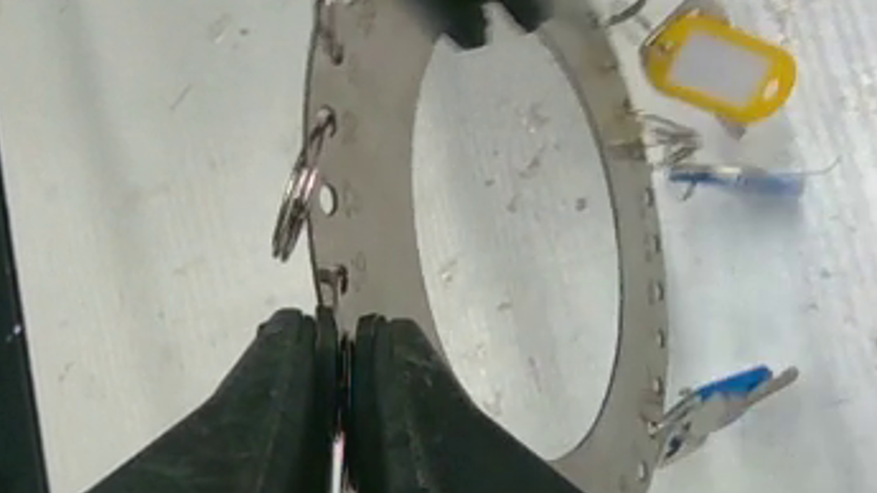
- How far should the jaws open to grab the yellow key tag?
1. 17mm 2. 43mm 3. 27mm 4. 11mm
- 3
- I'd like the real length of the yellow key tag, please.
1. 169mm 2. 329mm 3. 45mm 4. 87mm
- 3
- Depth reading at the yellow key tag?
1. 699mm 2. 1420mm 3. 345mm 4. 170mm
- 3
